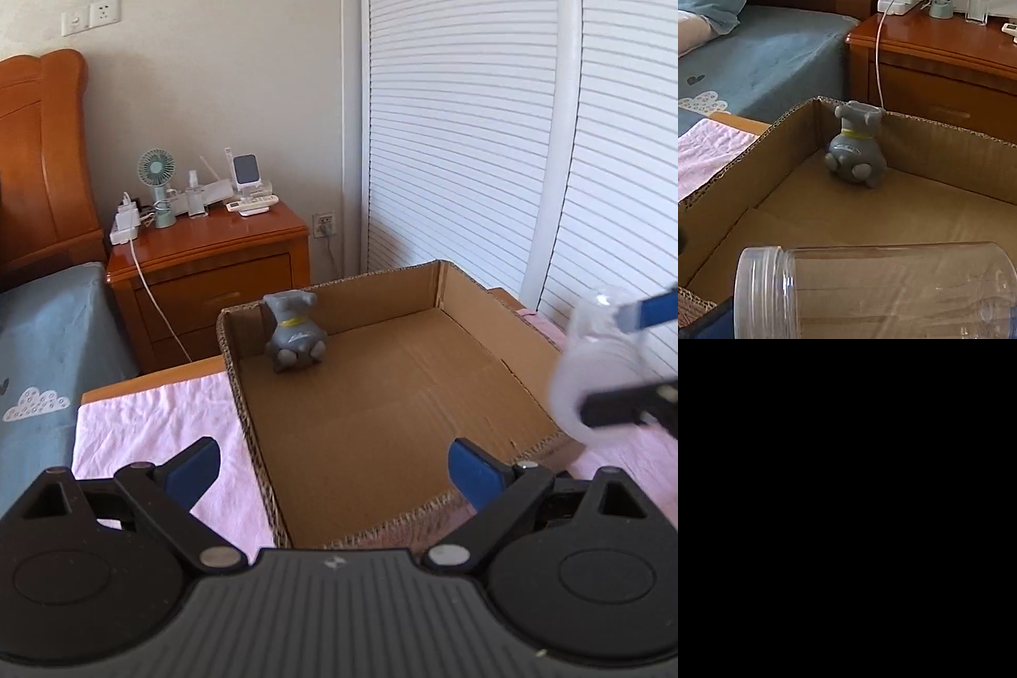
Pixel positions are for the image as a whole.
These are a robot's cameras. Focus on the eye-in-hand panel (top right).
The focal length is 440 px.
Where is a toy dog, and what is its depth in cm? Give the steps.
Position in the image: (854, 153)
Edge pixels: (851, 183), (868, 104)
Size in pixels = sqrt((868 - 851)^2 + (183 - 104)^2) = 81 px
Physical size ≈ 7.3 cm
Distance = focal length * physical size / size in pixels = 440 * 7.3 / 81 = 39.7 cm
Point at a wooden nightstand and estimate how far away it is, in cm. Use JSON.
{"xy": [954, 58], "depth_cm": 84.8}
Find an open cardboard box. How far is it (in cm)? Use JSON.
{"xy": [971, 158], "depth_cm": 38.9}
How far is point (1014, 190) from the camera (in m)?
0.389
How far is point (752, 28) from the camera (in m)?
0.977
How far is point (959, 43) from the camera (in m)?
0.885
